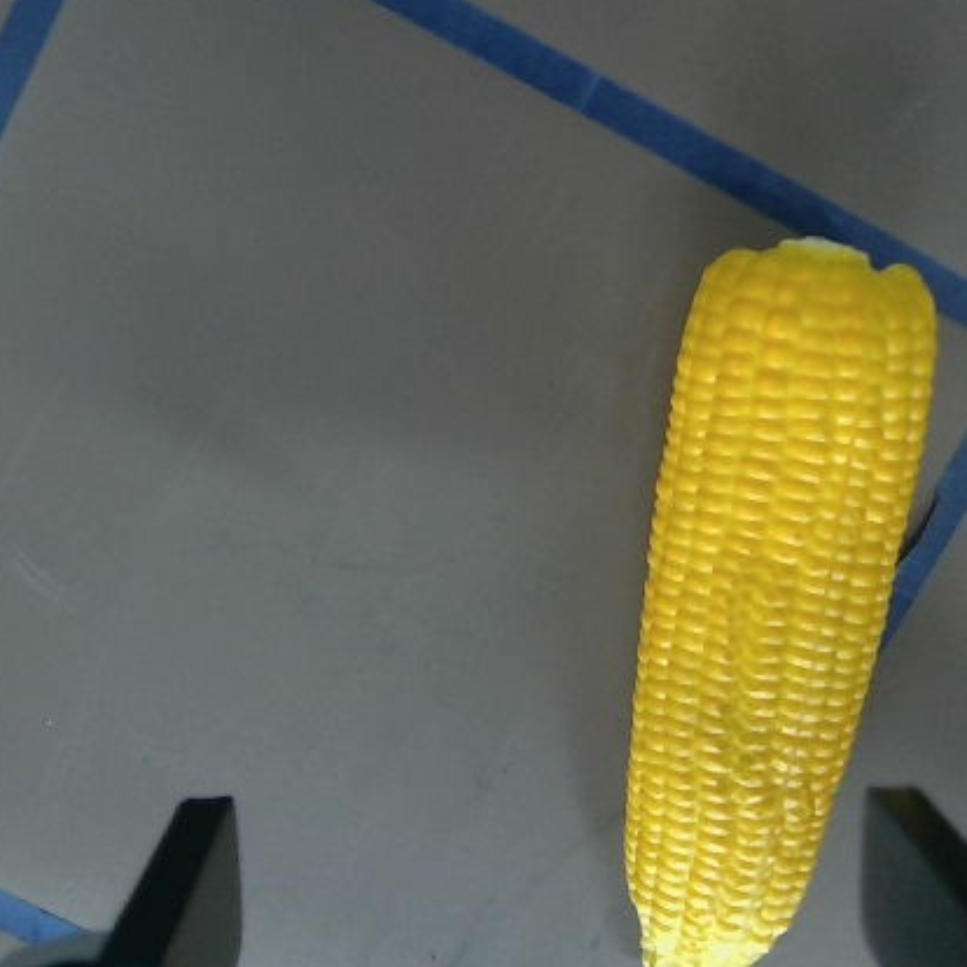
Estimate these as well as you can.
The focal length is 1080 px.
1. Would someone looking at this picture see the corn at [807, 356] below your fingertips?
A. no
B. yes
A. no
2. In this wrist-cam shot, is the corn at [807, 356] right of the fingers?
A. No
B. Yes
B. Yes
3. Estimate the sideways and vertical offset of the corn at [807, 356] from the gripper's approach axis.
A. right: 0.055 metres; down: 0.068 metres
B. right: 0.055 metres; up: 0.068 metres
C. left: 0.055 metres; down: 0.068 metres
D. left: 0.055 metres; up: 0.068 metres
B. right: 0.055 metres; up: 0.068 metres
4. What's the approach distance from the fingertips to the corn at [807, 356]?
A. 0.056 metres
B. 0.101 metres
A. 0.056 metres
